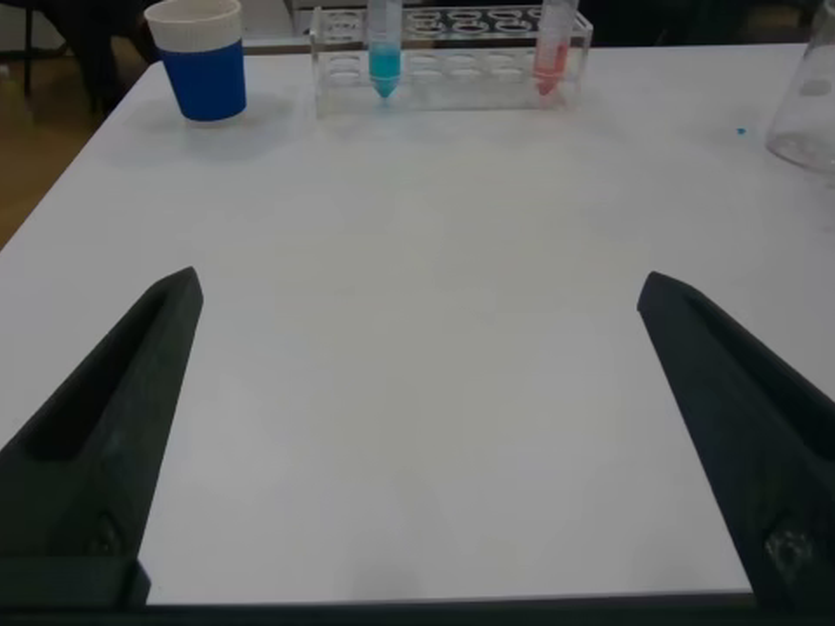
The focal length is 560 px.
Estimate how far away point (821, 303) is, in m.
0.32
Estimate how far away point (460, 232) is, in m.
0.38
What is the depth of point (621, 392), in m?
0.28
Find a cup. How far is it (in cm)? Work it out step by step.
Location: (214, 96)
Endpoints: (164, 62), (243, 58)
Size in pixels = sqrt((243 - 164)^2 + (62 - 58)^2) = 79 px
True size ≈ 6.3 cm
Depth = focal length * true size / size in pixels = 560 * 6.3 / 79 = 44.7 cm
